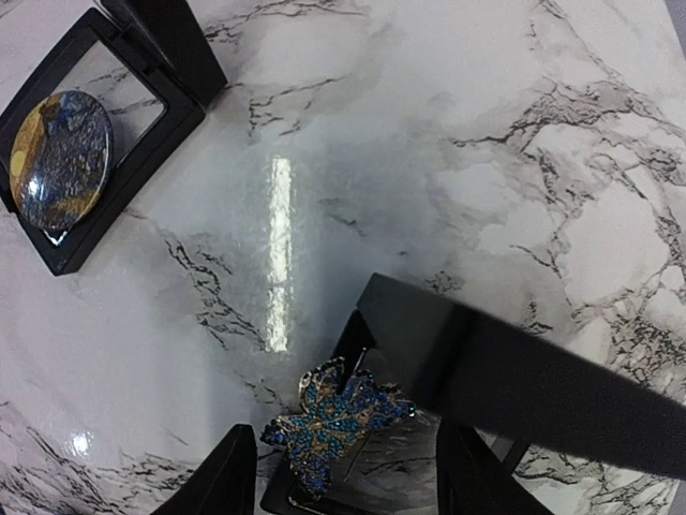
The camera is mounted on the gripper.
If I drew a straight line from the point at [317, 318] to the point at [312, 217], how long would it be, in meters? Tell me briefly.
=> 0.03 m
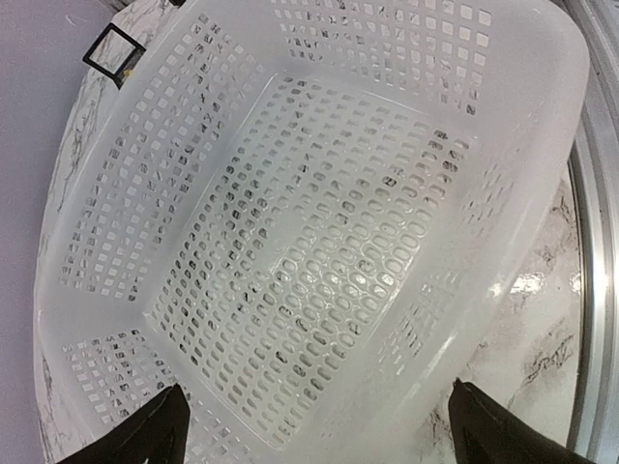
If I drew a straight line from the point at [310, 129] to the point at [219, 299], how long would it be, in meters? Tell me briefly.
=> 0.16 m
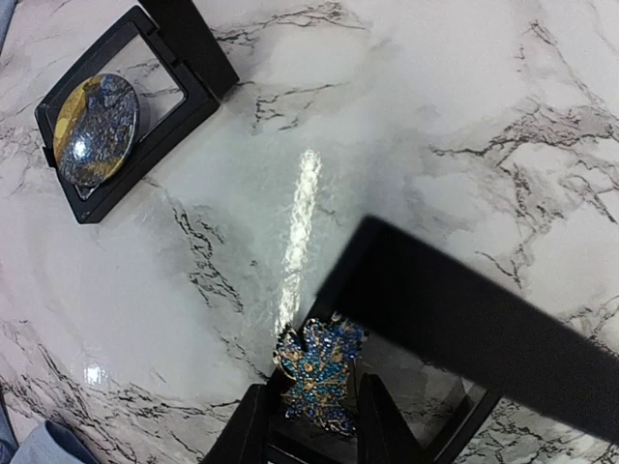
If I drew a straight line from the point at [445, 102] to the point at [360, 245], how long would it be, in meters? Tell me briefly.
=> 0.06 m
